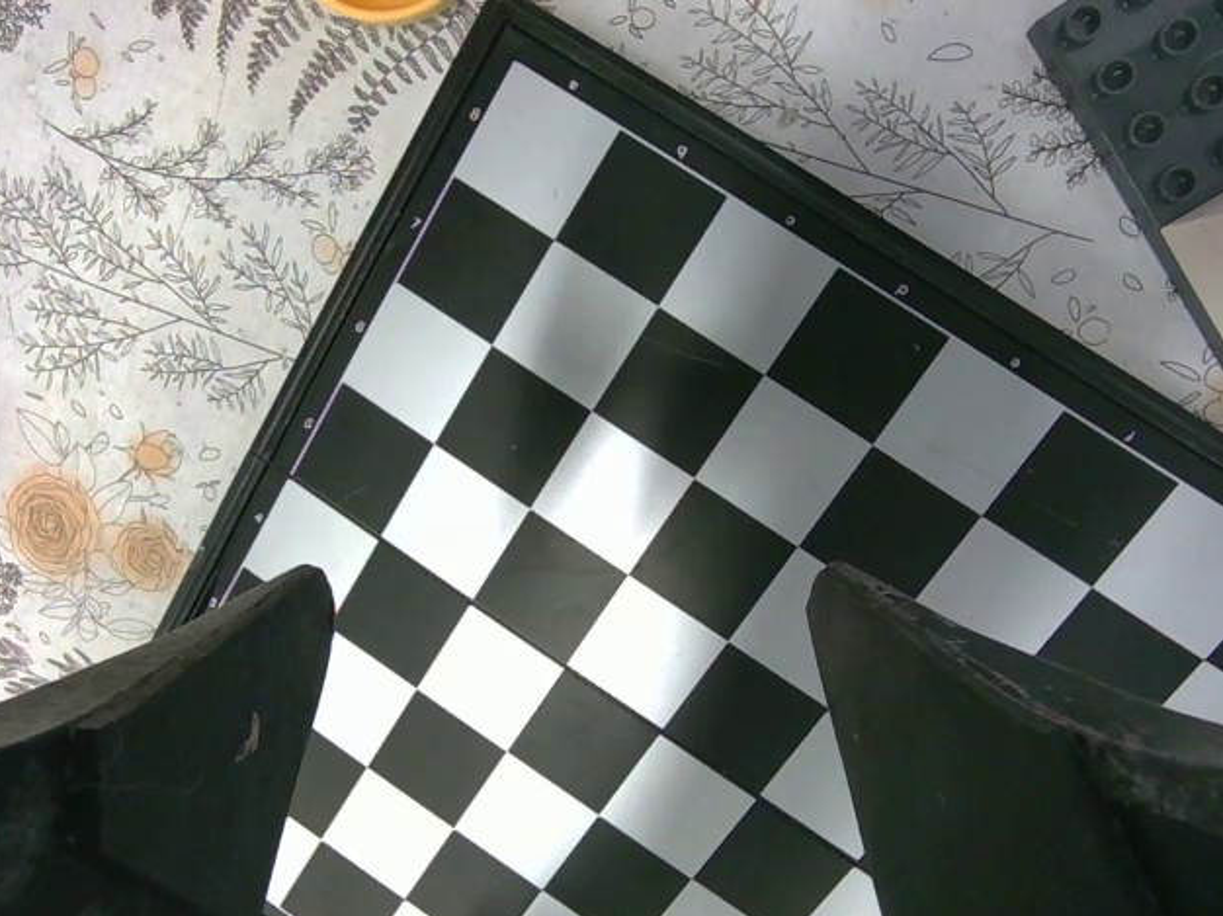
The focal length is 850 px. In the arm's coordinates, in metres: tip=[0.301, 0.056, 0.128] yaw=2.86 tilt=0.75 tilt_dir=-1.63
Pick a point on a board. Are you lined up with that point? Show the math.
Board: pixel (676, 452)
Spot straight below the gripper: (643, 488)
Error right in the image ≈ 0.009 m
Error up in the image ≈ 0.011 m
Image right, in the arm's axes = (cos(yaw), sin(yaw)) = (cos(2.86), sin(2.86)) = (-0.961, 0.278)
Image up, in the arm's axes = (-sin(yaw), cos(yaw)) = (-0.278, -0.961)
Move = error right × image right + error up × image up = 0.009 × (-0.961, 0.278) + 0.011 × (-0.278, -0.961) = (-0.012, -0.008) m
Target = tip + move = (0.301, 0.056) + (-0.012, -0.008) = (0.289, 0.048) m
Length of the move = √((-0.012)² + (-0.008)²) = 0.014 m
Lined up (within 0.02 m)? 0.014 < 0.02, so yes
